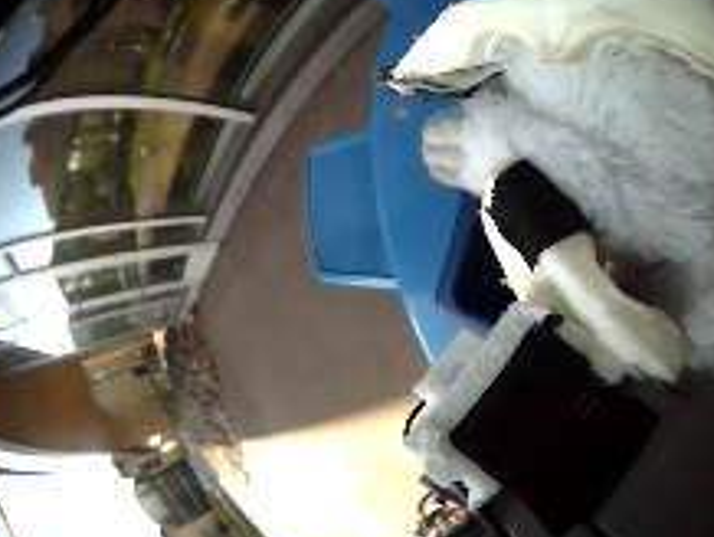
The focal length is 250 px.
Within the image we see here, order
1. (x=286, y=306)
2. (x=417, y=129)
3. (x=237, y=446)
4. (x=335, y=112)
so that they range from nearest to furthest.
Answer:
(x=417, y=129), (x=335, y=112), (x=286, y=306), (x=237, y=446)

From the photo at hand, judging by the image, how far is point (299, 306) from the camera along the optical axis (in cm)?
169.5

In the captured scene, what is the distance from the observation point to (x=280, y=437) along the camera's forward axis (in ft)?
7.80

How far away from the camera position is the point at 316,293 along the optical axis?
5.119 feet

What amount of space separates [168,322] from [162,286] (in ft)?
5.03

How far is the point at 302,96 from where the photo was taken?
1.32 meters

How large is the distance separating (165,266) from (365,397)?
2.95 metres

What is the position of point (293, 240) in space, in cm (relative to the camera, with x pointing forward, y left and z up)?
(163.4, 42.5, 18.7)

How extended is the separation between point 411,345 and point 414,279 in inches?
38.33

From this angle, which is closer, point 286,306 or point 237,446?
point 286,306

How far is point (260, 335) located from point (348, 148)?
6.386 ft

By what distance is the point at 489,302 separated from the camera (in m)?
0.18

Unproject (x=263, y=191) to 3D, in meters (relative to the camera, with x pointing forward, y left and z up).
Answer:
(1.792, 0.706, 0.583)

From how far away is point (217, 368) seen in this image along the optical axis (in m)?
3.32

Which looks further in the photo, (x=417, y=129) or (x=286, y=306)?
(x=286, y=306)

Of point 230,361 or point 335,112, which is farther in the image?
point 230,361

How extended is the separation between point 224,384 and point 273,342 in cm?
214.9

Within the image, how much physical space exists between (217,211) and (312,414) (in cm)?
185.9

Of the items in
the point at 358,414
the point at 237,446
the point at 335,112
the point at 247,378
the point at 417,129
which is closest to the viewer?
the point at 417,129

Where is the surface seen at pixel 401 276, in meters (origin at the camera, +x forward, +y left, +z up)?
(0.310, -0.056, -0.010)

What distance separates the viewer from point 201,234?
2.16 metres

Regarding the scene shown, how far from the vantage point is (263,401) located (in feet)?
7.94

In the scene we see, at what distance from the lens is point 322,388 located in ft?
5.54
